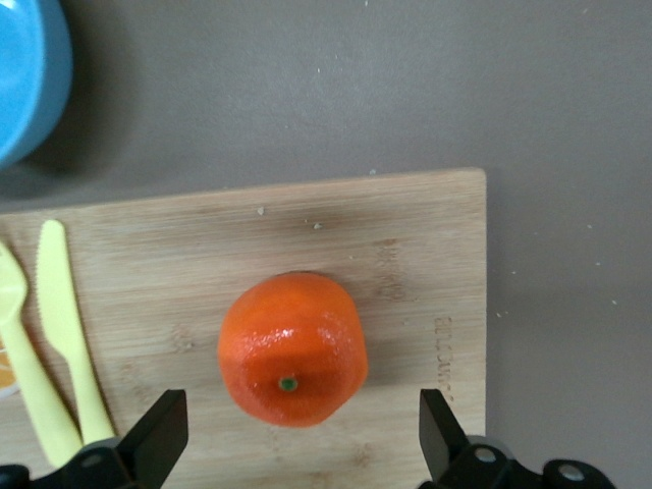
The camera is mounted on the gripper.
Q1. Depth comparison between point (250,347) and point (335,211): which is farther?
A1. Point (335,211).

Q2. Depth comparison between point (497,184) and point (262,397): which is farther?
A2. Point (497,184).

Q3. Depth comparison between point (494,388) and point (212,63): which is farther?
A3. Point (494,388).

